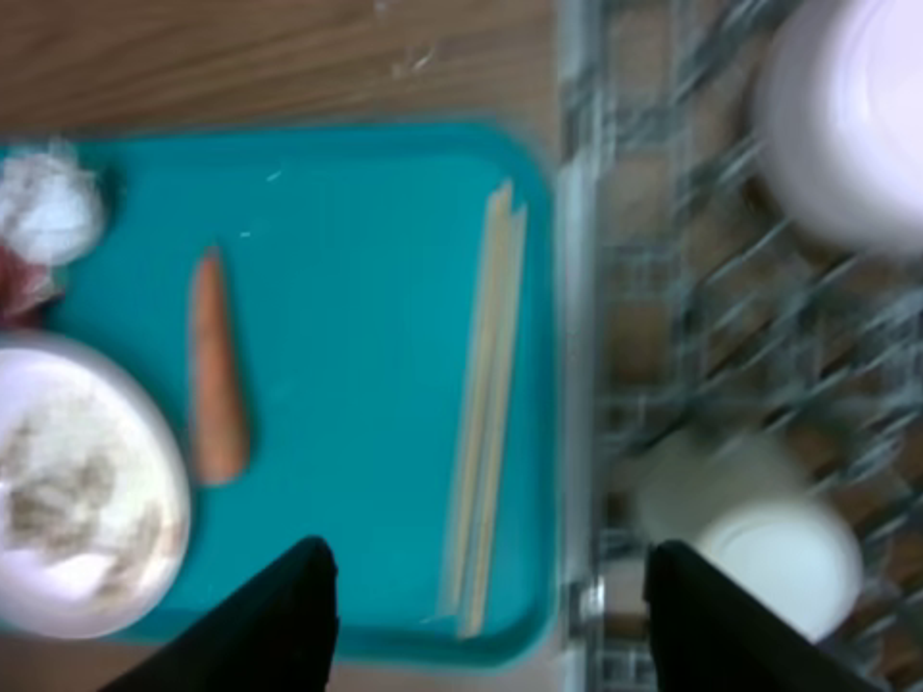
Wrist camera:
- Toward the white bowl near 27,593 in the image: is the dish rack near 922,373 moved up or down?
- down
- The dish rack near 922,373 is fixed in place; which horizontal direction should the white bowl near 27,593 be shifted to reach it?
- right
